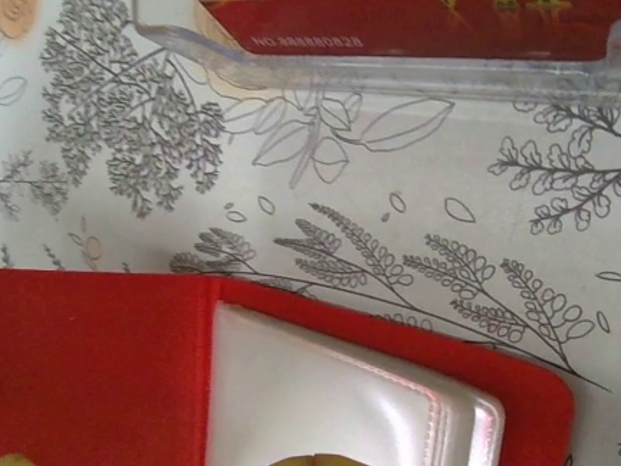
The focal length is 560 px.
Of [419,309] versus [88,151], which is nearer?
[419,309]

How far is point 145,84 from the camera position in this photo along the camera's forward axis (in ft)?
0.517

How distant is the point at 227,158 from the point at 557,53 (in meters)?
0.079

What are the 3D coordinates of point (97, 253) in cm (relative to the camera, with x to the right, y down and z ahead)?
(-6.7, 0.7, 17.7)

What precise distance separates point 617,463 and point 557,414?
13 millimetres

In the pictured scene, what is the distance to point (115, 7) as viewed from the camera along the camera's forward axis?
16.3cm

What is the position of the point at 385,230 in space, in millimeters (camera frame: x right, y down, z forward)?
(16, 0, 119)

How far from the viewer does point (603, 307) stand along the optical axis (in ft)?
0.315

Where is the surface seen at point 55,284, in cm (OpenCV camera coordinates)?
(-5.9, 1.2, 12.9)

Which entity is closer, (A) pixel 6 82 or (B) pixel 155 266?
(B) pixel 155 266

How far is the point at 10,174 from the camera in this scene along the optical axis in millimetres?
202

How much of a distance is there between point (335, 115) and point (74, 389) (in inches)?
3.53

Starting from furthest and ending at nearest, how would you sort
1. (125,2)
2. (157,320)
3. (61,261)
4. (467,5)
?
(61,261) > (125,2) > (157,320) > (467,5)

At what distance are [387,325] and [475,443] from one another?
2.9 cm

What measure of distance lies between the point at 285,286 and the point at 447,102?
56mm

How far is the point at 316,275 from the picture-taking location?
0.130m

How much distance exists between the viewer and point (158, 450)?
0.141 m

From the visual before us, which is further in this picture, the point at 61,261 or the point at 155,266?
the point at 61,261

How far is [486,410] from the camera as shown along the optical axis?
102mm

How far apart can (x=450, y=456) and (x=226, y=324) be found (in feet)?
0.200

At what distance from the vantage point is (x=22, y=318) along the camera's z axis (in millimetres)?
129

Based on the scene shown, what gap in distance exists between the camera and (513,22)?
90 mm

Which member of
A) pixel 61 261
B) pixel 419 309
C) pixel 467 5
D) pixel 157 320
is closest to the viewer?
pixel 467 5
